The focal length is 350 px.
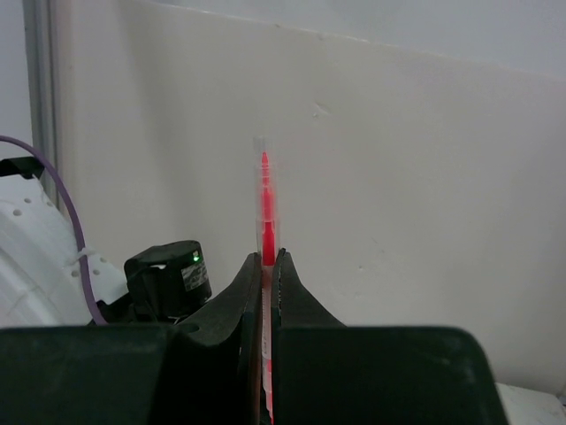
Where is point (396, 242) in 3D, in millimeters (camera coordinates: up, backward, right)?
(-49, -634, 203)

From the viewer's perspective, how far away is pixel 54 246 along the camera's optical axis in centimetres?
34.5

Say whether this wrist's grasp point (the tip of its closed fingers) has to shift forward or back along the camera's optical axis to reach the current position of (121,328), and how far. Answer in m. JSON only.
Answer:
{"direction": "back", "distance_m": 0.115}

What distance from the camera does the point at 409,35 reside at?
1.749ft

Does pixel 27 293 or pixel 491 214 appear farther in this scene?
pixel 491 214

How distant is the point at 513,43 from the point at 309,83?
0.315 meters

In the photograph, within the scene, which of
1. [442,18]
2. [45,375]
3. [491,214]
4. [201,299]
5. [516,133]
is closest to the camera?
[45,375]

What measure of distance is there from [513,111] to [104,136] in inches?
26.83

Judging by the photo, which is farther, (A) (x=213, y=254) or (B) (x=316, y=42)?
(A) (x=213, y=254)

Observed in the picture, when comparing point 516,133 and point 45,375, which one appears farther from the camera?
point 516,133

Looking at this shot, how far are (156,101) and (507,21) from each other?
1.840ft

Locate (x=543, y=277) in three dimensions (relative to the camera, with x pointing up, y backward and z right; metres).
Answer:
(-0.114, -0.632, 0.474)

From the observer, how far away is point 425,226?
0.620 m

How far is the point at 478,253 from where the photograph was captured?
628 mm

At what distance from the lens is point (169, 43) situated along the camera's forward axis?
21.59 inches

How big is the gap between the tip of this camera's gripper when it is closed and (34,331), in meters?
0.117

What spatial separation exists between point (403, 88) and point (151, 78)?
0.407m

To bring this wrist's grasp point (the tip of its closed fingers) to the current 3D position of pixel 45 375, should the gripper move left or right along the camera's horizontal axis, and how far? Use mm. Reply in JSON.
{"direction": "left", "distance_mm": 16}

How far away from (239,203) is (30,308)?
1.156 ft

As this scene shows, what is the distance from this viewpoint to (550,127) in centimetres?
55.1

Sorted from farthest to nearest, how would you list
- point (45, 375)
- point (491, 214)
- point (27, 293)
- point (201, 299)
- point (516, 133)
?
point (491, 214) → point (516, 133) → point (27, 293) → point (201, 299) → point (45, 375)

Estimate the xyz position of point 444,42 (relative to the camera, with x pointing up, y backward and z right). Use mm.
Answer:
(266, -532, 246)

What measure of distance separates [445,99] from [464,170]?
0.403 ft

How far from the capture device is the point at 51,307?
352 mm

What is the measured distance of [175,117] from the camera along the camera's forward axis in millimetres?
587

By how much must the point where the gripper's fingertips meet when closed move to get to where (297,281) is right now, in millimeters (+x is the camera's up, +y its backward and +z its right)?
(-1, 41, 9)

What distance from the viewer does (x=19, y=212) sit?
34.6cm
